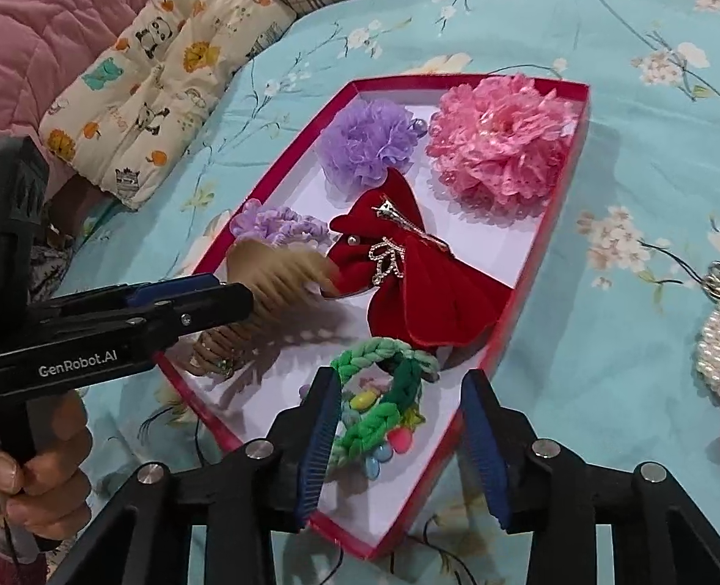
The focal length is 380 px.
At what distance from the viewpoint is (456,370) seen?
0.166 m

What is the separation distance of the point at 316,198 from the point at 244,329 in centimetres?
12.4

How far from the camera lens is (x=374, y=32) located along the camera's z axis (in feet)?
1.169

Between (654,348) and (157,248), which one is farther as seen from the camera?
(157,248)

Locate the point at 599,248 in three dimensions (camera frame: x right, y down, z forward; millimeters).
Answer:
(122, -22, 164)

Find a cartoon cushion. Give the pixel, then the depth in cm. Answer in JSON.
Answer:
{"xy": [156, 63], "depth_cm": 46.9}

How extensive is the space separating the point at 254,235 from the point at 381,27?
297 millimetres

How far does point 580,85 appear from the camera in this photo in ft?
0.596

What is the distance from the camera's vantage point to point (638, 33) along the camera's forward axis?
0.192 meters

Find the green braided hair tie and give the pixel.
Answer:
(387,402)

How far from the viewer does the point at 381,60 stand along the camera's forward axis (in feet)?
1.095

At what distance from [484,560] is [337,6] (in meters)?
0.621

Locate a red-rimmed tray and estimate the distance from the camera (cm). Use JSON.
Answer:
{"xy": [541, 241], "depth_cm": 16.3}

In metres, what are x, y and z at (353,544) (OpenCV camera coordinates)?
(-0.005, 0.101, 0.127)

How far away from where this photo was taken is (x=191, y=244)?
336mm

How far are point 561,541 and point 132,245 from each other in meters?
0.496

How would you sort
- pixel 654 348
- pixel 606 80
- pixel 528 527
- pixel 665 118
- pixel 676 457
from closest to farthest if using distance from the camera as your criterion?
pixel 528 527 → pixel 676 457 → pixel 654 348 → pixel 665 118 → pixel 606 80

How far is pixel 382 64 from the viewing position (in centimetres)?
33.1

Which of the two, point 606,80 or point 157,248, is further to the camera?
point 157,248

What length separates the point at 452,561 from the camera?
0.399ft
